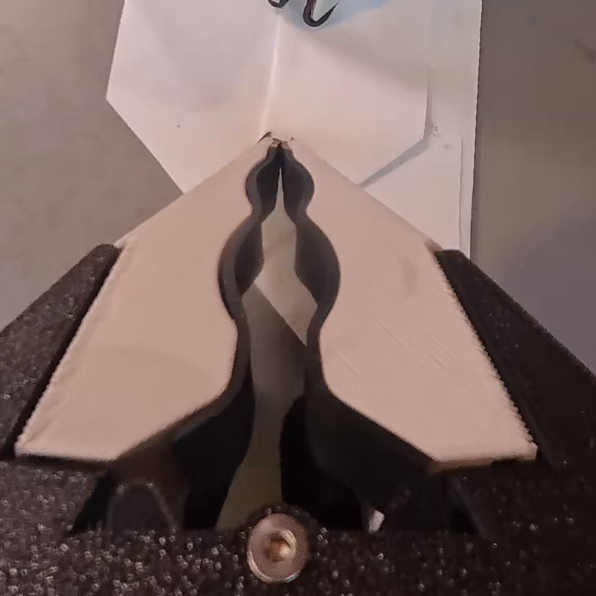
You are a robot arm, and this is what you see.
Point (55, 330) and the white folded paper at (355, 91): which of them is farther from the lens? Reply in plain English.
Ranking point (55, 330) and the white folded paper at (355, 91) by depth, the farther comes out as the white folded paper at (355, 91).

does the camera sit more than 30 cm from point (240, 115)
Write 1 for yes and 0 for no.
0

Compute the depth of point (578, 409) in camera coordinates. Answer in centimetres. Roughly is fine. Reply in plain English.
From the viewpoint of this photo, point (578, 409) is 7 cm away.

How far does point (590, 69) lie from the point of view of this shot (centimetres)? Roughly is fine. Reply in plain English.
The depth of point (590, 69) is 17 cm.

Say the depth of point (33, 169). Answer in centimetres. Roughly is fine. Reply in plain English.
Judging by eye, point (33, 169) is 14 cm from the camera.

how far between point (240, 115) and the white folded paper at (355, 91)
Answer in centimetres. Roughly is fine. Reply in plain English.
The distance of point (240, 115) from the white folded paper at (355, 91) is about 4 cm.

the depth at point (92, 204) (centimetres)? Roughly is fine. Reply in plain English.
Along the camera's viewing axis, point (92, 204) is 14 cm out.

